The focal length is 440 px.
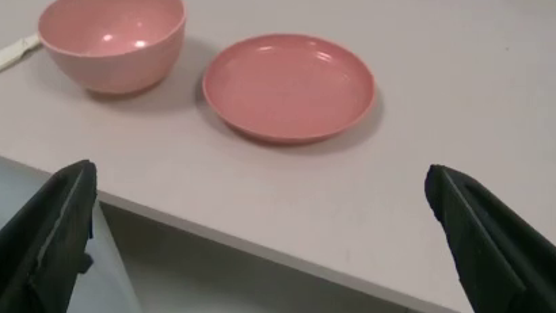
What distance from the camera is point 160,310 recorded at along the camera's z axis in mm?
706

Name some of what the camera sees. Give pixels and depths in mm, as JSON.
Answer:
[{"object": "plate", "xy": [286, 84], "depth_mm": 525}]

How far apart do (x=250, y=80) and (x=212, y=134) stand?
9.7cm

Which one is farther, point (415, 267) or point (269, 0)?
point (269, 0)

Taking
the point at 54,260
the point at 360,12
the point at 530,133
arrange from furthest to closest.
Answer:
the point at 360,12, the point at 530,133, the point at 54,260

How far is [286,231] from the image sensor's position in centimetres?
38.0

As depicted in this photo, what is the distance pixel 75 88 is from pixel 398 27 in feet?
1.436

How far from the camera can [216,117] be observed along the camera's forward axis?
475mm

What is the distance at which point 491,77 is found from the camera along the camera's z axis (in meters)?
0.577

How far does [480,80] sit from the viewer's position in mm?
573

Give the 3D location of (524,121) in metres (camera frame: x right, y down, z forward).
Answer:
(0.269, -0.038, 0.523)

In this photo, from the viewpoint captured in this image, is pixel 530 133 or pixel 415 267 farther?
pixel 530 133

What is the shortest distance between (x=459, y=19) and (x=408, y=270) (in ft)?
1.379

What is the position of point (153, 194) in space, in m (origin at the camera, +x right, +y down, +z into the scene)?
(-0.113, 0.034, 0.391)

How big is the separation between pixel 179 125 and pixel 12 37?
0.959ft

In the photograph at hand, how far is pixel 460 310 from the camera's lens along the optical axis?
0.346 metres

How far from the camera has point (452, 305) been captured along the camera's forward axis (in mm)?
349

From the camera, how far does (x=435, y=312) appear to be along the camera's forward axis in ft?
1.153
